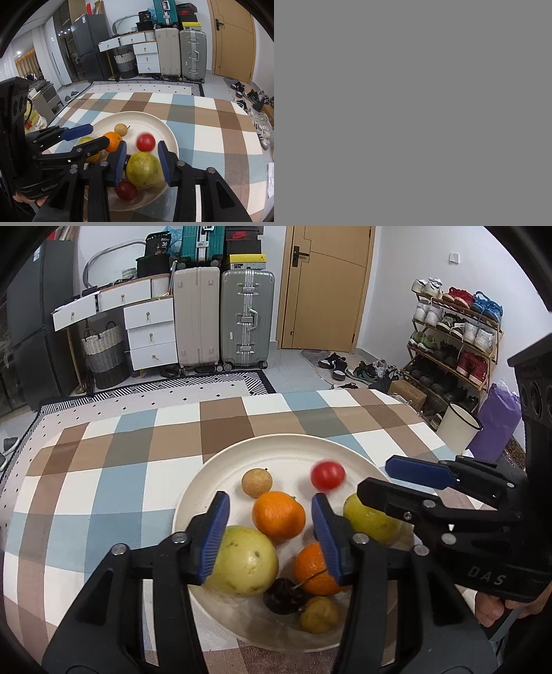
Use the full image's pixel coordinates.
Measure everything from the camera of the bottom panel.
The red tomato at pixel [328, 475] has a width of 38mm.
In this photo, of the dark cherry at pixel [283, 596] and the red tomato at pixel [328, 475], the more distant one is the red tomato.
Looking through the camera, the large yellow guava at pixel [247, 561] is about 126mm away.
